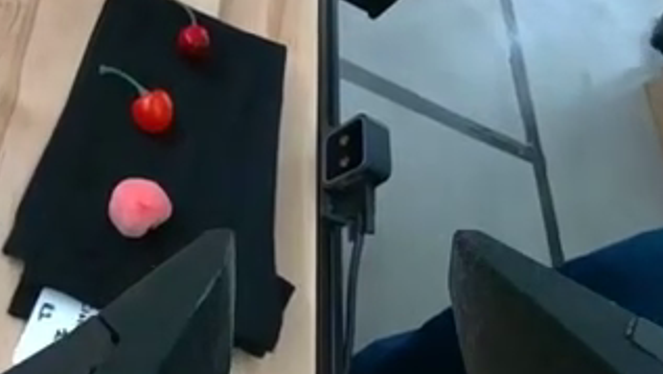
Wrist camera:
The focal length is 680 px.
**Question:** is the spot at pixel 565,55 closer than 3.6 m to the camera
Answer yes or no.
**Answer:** yes

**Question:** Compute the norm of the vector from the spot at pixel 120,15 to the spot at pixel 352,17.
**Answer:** 1.71 m

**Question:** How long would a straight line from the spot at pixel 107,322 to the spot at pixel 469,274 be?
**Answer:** 0.05 m

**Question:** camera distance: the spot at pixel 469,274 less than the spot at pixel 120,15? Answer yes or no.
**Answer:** yes

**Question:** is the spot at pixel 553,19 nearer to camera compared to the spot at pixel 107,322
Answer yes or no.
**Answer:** no

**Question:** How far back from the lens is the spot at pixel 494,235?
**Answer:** 2.08 m

